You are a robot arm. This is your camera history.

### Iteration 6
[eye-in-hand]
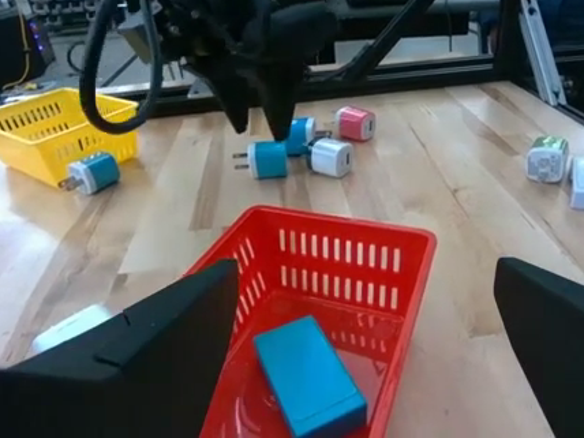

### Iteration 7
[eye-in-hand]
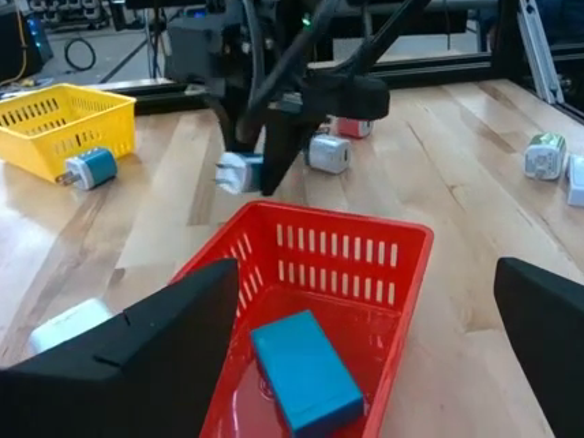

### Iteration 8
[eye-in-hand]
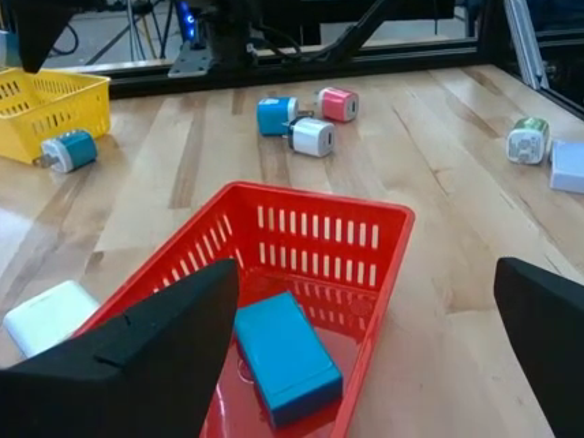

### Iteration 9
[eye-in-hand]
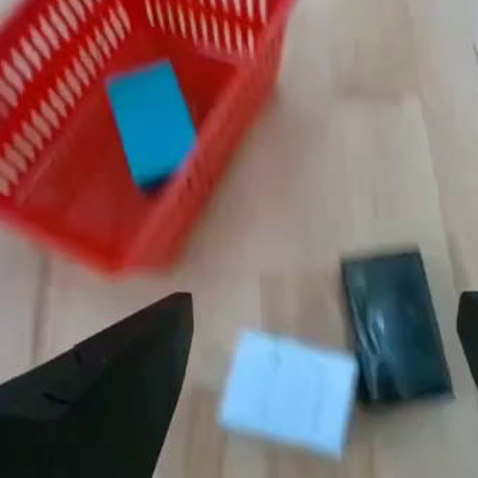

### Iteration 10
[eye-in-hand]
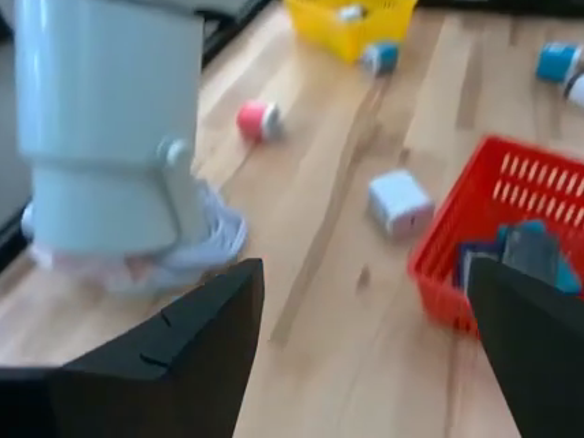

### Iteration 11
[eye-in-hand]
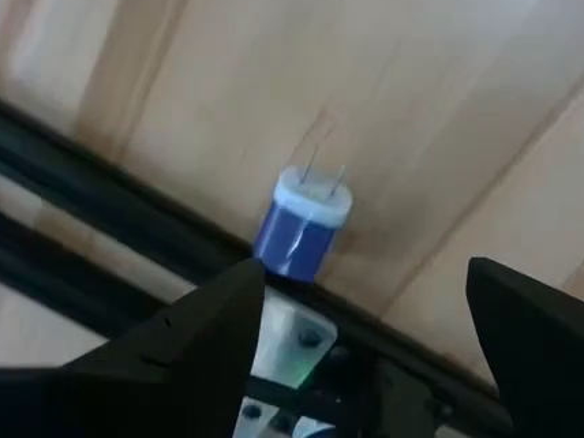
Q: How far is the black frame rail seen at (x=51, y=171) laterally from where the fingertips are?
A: left: 5.0 inches
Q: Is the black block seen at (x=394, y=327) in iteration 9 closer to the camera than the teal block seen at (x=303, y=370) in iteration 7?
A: yes
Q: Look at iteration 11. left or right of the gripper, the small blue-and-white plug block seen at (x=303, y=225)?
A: left
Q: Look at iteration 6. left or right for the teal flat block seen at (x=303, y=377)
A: left
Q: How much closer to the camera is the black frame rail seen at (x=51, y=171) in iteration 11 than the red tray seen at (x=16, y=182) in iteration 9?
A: 1.4 inches
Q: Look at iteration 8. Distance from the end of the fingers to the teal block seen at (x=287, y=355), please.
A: 4.5 inches
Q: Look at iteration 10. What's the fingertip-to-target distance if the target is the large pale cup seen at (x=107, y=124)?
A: 7.9 inches
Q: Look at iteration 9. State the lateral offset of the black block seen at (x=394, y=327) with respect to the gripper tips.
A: right: 1.3 inches
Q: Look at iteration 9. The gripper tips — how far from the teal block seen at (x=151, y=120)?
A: 5.9 inches
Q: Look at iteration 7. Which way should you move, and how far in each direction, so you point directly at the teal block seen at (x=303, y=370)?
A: left: 0.9 inches, down: 3.7 inches
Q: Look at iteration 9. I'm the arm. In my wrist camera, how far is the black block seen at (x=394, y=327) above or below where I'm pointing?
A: down: 1.7 inches
